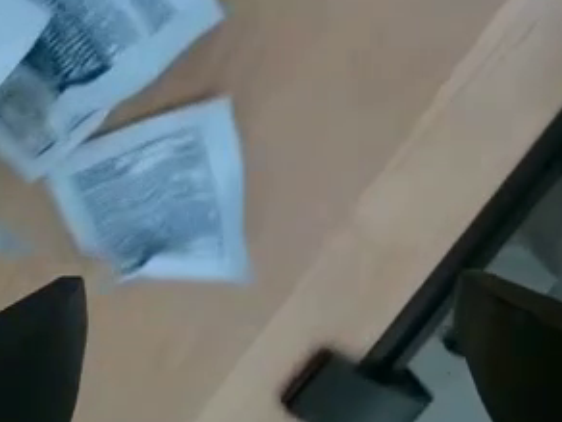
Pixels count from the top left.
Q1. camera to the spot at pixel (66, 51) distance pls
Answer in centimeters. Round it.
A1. 12 cm.

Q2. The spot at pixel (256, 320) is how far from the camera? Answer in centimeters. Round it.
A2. It's 19 cm away.

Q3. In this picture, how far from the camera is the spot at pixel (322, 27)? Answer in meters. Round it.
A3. Depth: 0.15 m.

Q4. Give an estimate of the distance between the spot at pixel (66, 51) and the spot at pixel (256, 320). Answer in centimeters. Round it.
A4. They're about 10 cm apart.

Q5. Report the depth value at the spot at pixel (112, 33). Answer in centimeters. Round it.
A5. 13 cm or so.

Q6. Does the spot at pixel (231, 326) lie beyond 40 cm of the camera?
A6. no

